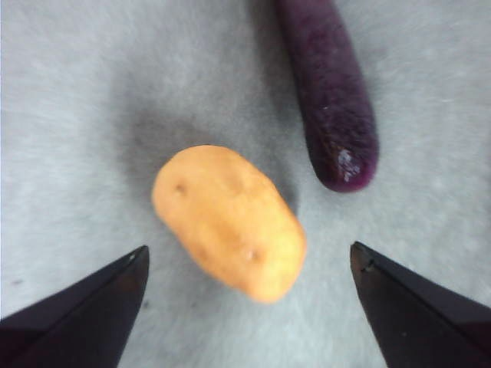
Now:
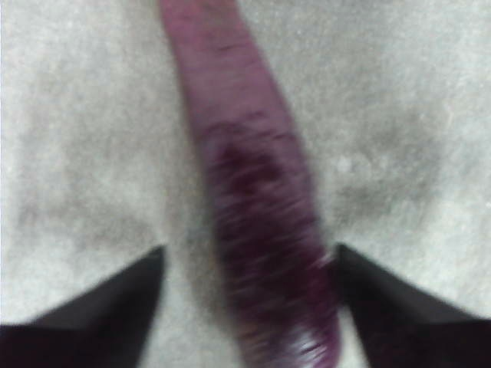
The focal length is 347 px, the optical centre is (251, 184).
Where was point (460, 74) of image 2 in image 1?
[420, 23]
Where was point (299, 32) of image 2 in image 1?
out of view
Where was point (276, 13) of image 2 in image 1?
out of view
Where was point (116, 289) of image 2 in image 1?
on the gripper
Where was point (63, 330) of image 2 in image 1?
on the gripper
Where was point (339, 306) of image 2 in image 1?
on the gripper
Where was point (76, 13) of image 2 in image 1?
out of view
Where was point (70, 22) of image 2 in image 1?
out of view
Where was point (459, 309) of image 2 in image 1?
on the gripper
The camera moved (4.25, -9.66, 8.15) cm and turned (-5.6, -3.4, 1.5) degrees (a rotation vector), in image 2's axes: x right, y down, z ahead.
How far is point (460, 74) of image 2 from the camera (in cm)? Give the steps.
Same point in image 1: (420, 23)
Lens distortion: small
Without the rotation = (420, 23) rotated by (5.6, 3.4, -1.5) degrees = (451, -32)
Shift in y = -32 - 74 = -106 px
Pixels from centre = -32 - 184 = -216 px
Depth = (focal length * move down - pixels from centre * move ahead) / shift = (347 * (-9.66) - (-216) * 8.15) / (-106) = (-3352.02 - (-1760.4)) / (-106) = -1591.62 / (-106) = 15.0 cm
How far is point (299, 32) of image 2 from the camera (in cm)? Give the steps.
Same point in image 1: out of view, so can't triangulate
Depth ≈ 14.4 cm
